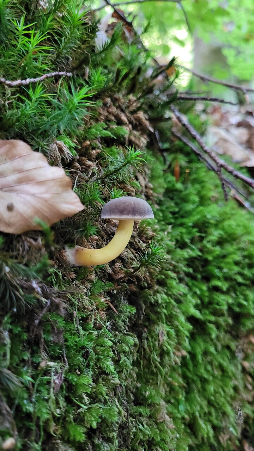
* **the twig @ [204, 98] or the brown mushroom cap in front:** the brown mushroom cap
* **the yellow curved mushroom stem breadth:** 0.7 cm
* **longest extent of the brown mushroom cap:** 2.5 cm
